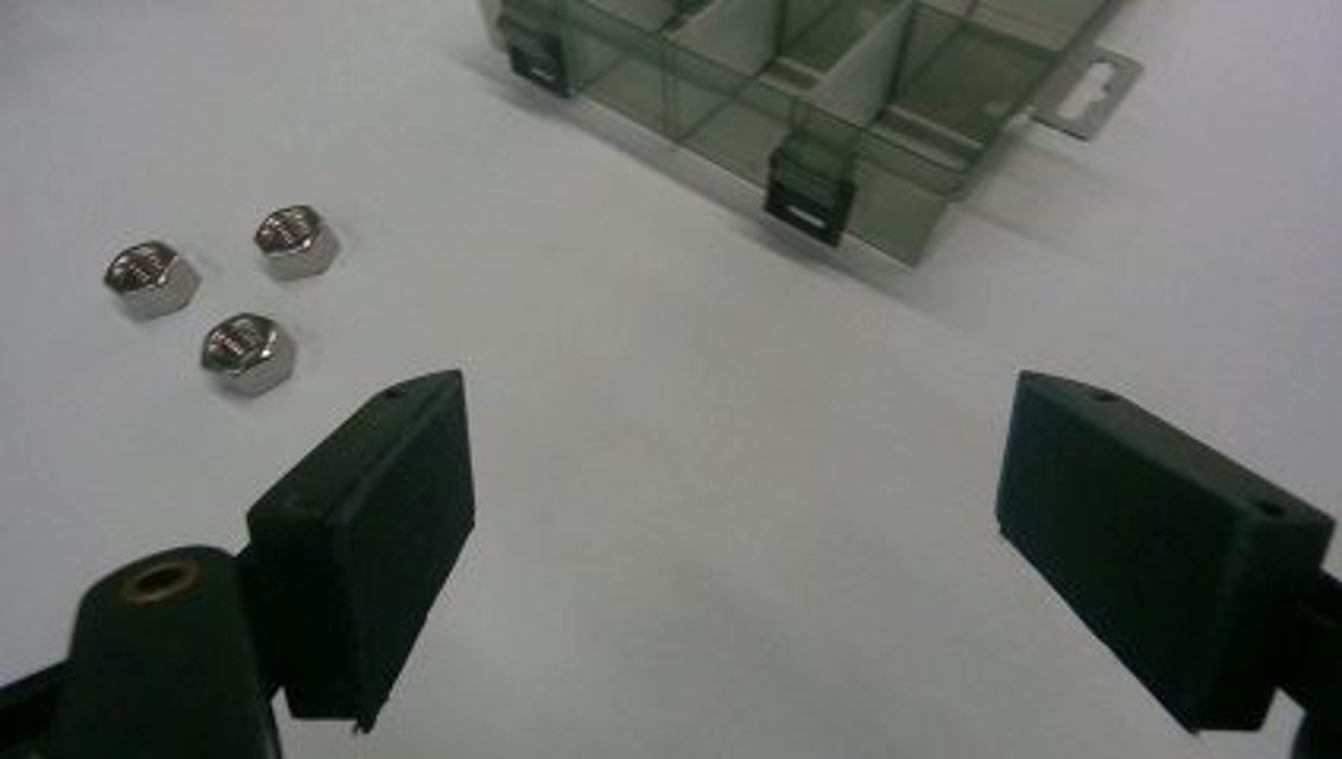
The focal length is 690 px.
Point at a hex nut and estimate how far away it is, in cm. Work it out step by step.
Pixel: (295, 238)
Opposite edges: (279, 210), (315, 273)
Size in the image = sqrt((315 - 279)^2 + (273 - 210)^2) = 73 px
Physical size ≈ 2.3 cm
Depth = focal length * physical size / size in the image = 690 * 2.3 / 73 = 21.7 cm
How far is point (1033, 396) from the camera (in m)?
0.089
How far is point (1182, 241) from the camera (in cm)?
21.5
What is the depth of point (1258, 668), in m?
0.067
